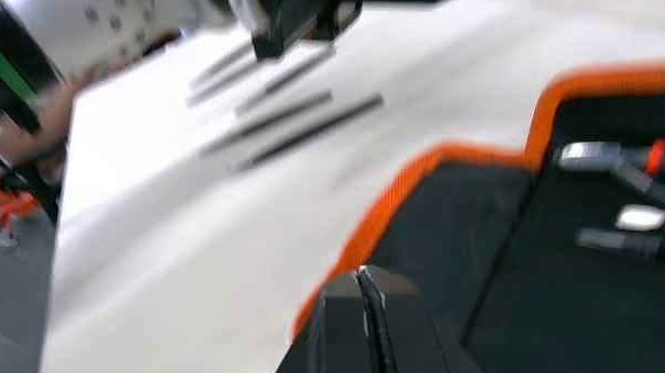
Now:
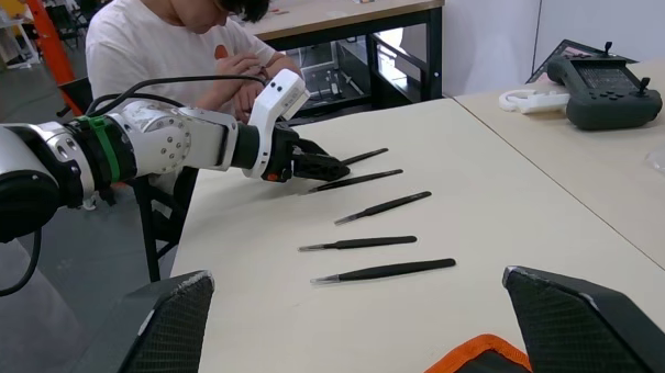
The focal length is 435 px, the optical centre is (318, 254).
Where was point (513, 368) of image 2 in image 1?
[483, 163]
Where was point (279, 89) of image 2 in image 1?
out of view
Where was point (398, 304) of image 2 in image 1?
[328, 161]
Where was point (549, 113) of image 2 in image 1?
out of view
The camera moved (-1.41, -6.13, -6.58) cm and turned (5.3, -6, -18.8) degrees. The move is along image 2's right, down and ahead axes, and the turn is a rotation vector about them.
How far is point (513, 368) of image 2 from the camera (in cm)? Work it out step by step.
Match in image 1: (483, 163)
Lens distortion: small
Without the rotation = (483, 163) rotated by (-5.3, 6, 18.8) degrees = (550, 268)
Disparity in y = 268 - 368 = -100 px
Pixels from centre = 268 - 254 = 14 px
Depth = (focal length * move down - pixels from centre * move ahead) / disparity = (435 * (-6.13) - 14 * (-6.58)) / (-100) = (-2666.55 - (-92.12)) / (-100) = -2574.43 / (-100) = 25.7 cm
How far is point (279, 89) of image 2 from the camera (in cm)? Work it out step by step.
Match in image 1: out of view, so can't triangulate
Depth: about 46.6 cm
